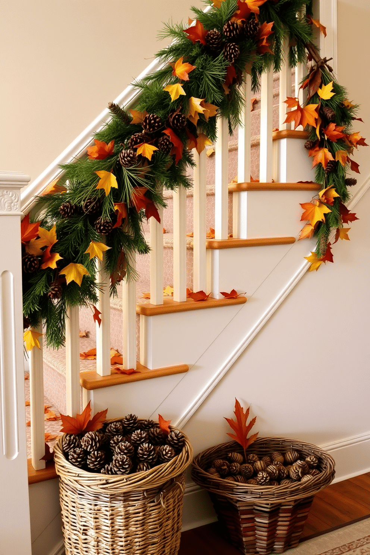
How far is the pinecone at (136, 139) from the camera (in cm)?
139.6
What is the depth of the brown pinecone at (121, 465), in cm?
124.0
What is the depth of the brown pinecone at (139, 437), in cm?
133.6
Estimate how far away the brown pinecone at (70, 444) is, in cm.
133.5
